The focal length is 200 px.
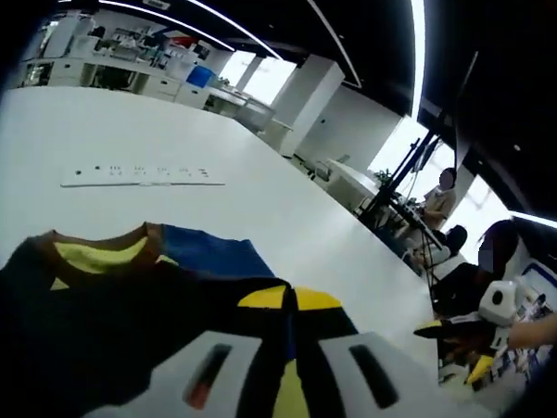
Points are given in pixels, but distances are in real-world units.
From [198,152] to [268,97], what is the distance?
5.411 metres

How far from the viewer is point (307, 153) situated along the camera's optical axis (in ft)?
16.108

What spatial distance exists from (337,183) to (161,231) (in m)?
2.466

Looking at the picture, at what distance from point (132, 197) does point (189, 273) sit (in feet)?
0.426

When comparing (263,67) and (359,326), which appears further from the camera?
(263,67)

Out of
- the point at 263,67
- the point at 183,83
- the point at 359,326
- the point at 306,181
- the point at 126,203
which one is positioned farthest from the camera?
the point at 263,67

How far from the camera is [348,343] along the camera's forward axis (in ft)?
0.195

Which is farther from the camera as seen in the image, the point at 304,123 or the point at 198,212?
the point at 304,123

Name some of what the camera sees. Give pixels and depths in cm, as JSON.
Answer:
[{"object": "pale strip", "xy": [142, 176], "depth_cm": 23.2}]

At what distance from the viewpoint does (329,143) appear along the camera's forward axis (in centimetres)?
457.1

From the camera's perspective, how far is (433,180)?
3445mm

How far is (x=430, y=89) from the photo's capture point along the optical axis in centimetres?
214.0

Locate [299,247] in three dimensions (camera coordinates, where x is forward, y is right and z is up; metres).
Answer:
(0.313, 0.034, -0.062)

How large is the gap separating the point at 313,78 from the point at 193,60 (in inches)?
108.72

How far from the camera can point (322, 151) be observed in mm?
4689

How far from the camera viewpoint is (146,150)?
286mm

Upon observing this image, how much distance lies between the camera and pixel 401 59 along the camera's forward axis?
202.6 cm

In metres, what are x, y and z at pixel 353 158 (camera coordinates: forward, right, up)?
(4.372, 1.802, 1.208)
